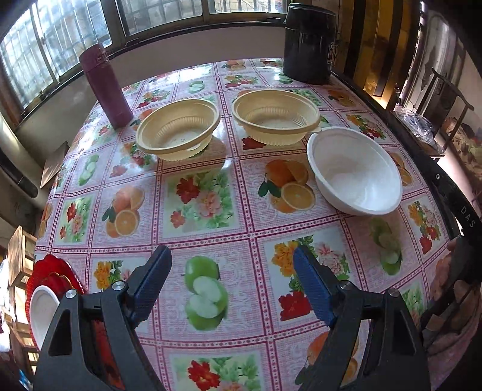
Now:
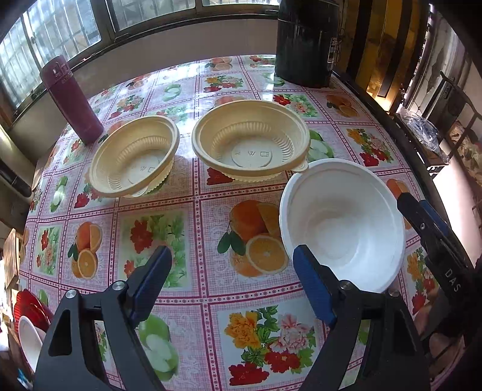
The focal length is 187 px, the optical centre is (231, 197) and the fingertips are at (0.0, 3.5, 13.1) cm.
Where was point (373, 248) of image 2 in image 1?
[377, 194]
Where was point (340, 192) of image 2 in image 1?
[346, 152]
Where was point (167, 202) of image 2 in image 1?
[210, 163]
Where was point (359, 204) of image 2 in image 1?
[362, 162]
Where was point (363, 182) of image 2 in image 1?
[362, 145]
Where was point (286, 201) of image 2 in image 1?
[309, 153]
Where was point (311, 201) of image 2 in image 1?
[325, 158]
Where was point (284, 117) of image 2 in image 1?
[298, 102]
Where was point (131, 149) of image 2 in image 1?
[169, 126]
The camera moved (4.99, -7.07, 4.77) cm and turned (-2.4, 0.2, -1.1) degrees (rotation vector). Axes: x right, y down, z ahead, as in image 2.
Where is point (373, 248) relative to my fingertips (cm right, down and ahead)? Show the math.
Same point in image 1: (377, 194)
Lens distortion: too large to triangulate
Depth ≈ 16.3 cm
Right of the camera ≈ 16.3 cm
Down from the camera ≈ 5.9 cm
Offset = (right, down, depth) − fingertips = (16.3, 5.9, 16.3) − (0.0, 3.5, 13.1) = (16.3, 2.4, 3.2) cm
Between the fingers? no
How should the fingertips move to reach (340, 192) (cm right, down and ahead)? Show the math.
Same point in image 1: (346, 152)
Lens distortion: too large to triangulate
Depth ≈ 19.4 cm
Right of the camera ≈ 12.9 cm
Down from the camera ≈ -0.6 cm
Offset = (right, down, depth) − fingertips = (12.9, -0.6, 19.4) − (0.0, 3.5, 13.1) = (12.9, -4.1, 6.3) cm
Between the fingers? no
